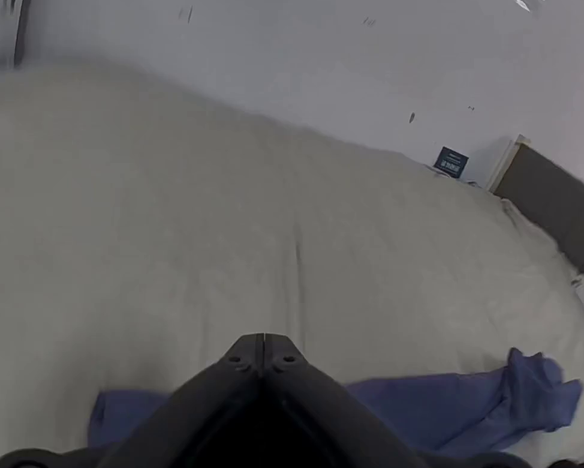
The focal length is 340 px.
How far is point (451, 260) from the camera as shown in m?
0.724

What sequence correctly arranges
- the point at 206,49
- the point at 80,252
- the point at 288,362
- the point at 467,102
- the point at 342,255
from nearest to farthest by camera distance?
the point at 288,362 → the point at 80,252 → the point at 342,255 → the point at 206,49 → the point at 467,102

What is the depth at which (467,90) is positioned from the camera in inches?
50.80

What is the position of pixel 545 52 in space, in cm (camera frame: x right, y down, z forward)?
(127.6, -82.8, 121.1)

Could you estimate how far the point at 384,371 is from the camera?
0.392 m

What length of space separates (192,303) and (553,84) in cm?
194.2

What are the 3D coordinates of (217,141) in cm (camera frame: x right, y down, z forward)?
(-15.9, -19.7, 69.9)

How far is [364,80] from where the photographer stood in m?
1.215

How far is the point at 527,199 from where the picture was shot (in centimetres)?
129.6

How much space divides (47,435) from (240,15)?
4.046ft

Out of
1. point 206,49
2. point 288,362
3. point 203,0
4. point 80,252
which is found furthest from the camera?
point 206,49

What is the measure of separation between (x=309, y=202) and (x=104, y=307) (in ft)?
1.442

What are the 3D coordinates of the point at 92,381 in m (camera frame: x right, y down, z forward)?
(-0.161, 0.129, 0.237)

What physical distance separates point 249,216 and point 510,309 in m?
0.613

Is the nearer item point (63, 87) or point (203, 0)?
point (63, 87)

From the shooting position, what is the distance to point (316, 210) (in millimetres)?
642

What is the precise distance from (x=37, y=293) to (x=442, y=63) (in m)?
1.493

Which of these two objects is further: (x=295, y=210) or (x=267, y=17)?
(x=267, y=17)

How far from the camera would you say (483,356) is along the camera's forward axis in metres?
0.501

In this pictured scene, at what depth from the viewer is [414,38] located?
1.134m

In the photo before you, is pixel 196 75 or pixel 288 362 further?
pixel 196 75

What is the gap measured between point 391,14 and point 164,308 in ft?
4.164

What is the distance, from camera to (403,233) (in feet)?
2.388
